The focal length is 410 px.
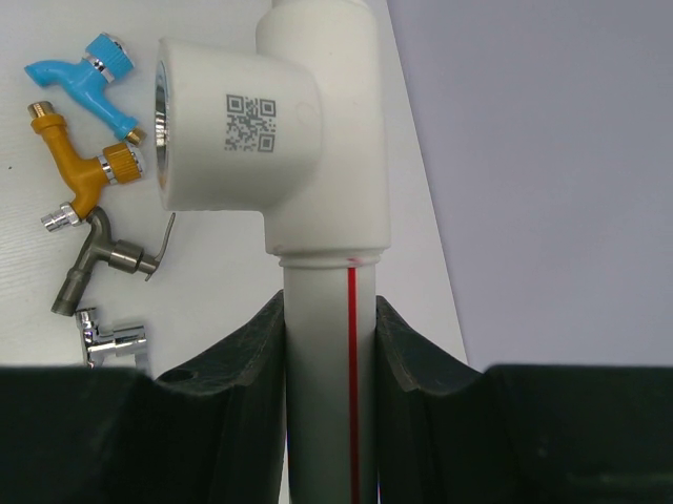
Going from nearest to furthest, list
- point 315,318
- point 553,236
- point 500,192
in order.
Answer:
point 315,318 < point 553,236 < point 500,192

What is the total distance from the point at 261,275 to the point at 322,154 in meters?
0.42

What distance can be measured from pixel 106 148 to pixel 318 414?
389 millimetres

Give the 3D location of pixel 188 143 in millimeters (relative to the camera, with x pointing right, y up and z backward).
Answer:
(-29, 21, -79)

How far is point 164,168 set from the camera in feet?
0.30

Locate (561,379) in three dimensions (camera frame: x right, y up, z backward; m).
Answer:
(0.019, -0.011, -0.034)

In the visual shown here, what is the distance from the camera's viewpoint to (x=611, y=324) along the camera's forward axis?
51.0cm

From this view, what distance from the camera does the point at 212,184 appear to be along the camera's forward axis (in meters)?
0.09

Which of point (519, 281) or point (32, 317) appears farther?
point (519, 281)

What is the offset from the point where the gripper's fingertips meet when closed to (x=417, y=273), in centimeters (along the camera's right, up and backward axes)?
(13.0, -1.7, -50.9)

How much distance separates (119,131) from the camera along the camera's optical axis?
1.324 ft

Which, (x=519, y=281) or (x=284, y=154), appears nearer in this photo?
(x=284, y=154)

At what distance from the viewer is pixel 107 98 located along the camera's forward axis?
16.31 inches

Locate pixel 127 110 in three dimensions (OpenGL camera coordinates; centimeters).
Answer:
(-21.9, 14.6, -42.4)

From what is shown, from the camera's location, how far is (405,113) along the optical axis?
2.112ft

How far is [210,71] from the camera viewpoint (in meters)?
0.08

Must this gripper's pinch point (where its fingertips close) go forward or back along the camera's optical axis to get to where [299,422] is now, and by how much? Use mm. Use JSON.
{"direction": "back", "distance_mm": 37}

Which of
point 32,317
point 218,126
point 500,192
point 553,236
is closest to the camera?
point 218,126

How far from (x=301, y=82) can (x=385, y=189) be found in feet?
0.11

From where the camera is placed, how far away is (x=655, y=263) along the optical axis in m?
0.45

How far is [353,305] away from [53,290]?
0.40 meters

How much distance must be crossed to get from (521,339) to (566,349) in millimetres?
69

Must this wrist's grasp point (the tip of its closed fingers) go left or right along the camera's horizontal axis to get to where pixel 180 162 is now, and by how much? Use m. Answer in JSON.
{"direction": "left", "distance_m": 0.028}

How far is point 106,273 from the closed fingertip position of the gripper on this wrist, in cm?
35.2

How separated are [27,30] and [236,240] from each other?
0.28 meters

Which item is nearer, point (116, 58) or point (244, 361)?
point (244, 361)

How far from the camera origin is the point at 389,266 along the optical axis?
62.5 cm
